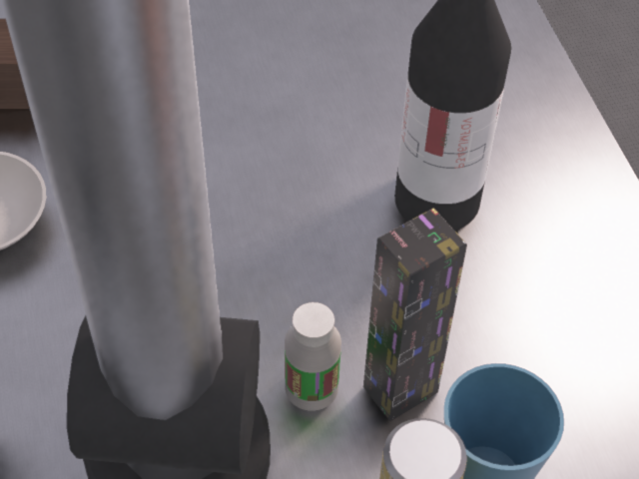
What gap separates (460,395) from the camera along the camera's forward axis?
0.837m

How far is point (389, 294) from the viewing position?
0.804 metres

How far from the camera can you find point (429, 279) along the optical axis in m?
0.782

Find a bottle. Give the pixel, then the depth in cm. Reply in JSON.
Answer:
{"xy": [312, 357], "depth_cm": 86.4}

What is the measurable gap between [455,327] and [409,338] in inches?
5.85

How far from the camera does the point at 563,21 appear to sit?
99.83 inches

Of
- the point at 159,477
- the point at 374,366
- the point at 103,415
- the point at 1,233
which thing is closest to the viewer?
the point at 103,415

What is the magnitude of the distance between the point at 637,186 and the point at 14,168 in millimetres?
552

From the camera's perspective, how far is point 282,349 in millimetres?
953

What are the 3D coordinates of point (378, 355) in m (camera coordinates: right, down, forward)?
(0.044, 0.085, 0.873)

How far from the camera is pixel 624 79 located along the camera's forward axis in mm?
2434

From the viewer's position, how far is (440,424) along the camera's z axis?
2.509 feet

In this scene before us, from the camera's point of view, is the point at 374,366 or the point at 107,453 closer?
the point at 107,453

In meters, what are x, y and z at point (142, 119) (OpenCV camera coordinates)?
(-0.079, -0.054, 0.533)

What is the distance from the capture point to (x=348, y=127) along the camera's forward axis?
43.33 inches

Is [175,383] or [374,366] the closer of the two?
[175,383]

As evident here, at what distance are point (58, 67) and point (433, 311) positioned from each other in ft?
1.280

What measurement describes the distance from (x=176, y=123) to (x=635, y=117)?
6.417ft
